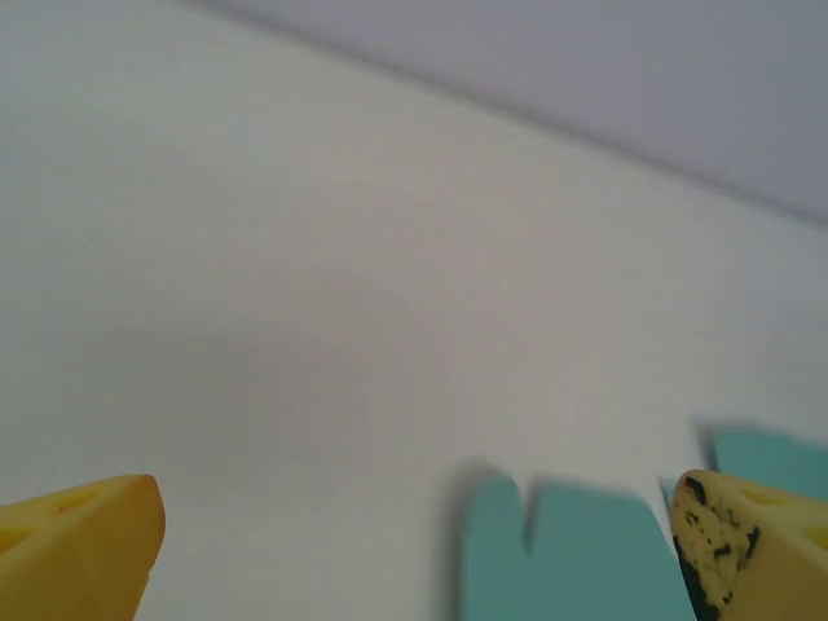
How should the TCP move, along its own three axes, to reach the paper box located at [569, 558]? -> right 7.8 cm, down 15.5 cm and forward 10.8 cm
